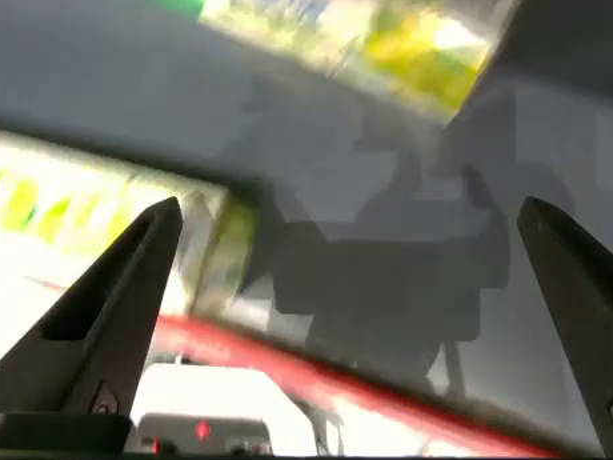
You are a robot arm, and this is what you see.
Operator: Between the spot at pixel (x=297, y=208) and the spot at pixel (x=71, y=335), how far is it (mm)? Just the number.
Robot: 114
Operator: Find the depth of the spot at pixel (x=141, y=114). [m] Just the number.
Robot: 0.203
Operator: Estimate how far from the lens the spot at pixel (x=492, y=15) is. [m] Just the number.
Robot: 0.138
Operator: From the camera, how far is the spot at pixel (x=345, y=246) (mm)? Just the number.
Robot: 181
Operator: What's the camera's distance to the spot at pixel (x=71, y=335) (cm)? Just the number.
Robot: 8.3
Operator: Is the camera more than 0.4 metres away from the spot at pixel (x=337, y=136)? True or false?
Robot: false
